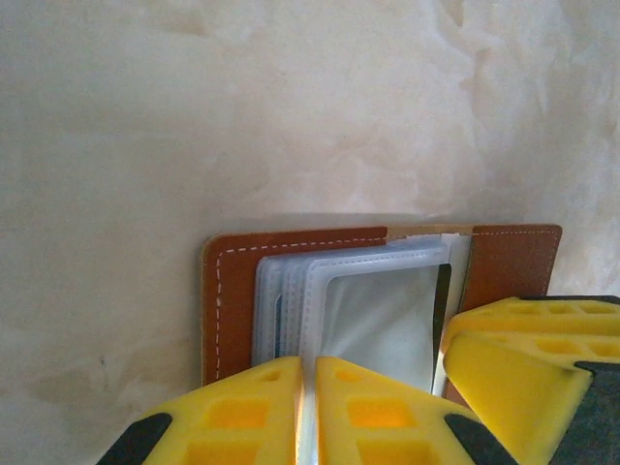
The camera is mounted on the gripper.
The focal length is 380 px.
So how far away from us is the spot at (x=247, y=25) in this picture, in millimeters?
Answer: About 81 millimeters.
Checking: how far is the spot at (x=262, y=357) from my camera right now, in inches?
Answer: About 3.6 inches.
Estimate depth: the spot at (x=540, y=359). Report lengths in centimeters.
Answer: About 10.2 centimeters.
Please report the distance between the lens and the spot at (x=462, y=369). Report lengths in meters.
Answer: About 0.122 meters.
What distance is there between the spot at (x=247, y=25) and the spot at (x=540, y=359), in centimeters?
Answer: About 11.1 centimeters.
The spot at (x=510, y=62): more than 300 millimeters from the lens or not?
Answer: No.
